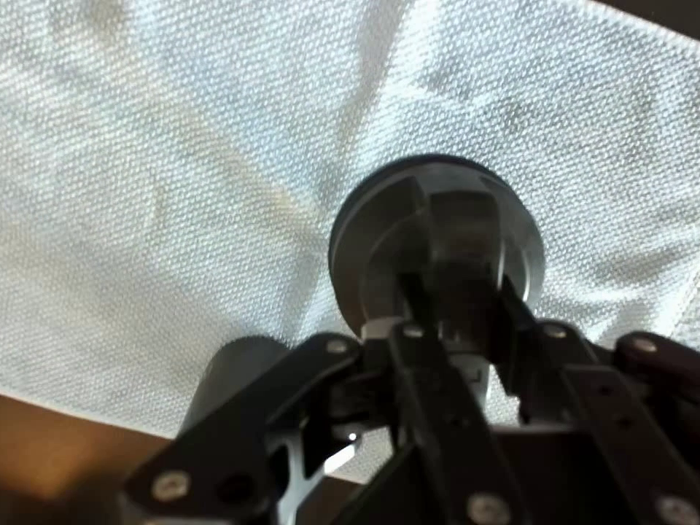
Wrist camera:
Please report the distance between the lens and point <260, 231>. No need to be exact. 389 mm
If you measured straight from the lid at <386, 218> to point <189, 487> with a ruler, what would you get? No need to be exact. 106 mm
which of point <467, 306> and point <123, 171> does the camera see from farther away Point <123, 171>
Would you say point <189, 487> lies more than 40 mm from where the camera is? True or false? True
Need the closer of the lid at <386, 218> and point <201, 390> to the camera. The lid at <386, 218>
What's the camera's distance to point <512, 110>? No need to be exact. 357 mm
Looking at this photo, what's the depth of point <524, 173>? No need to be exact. 374 mm
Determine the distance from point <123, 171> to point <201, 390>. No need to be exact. 163 mm
